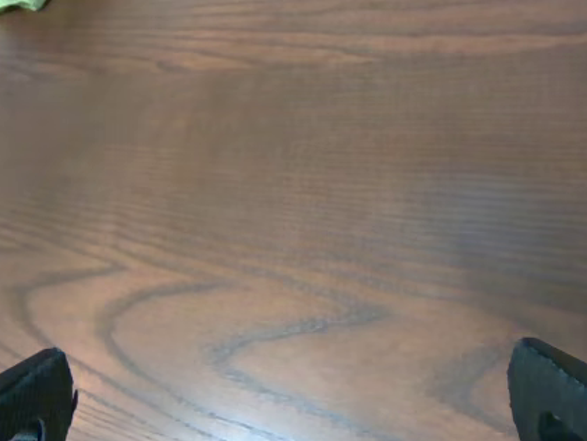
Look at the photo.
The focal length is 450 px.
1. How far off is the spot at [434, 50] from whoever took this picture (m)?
The camera is 0.317 m from the spot at [434, 50].
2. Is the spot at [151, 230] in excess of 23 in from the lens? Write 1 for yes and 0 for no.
0
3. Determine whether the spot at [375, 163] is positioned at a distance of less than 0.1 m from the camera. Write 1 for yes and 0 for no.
0
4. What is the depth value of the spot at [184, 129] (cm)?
It's about 36.8 cm away.
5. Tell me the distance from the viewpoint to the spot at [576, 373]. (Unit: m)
Looks like 0.077 m.
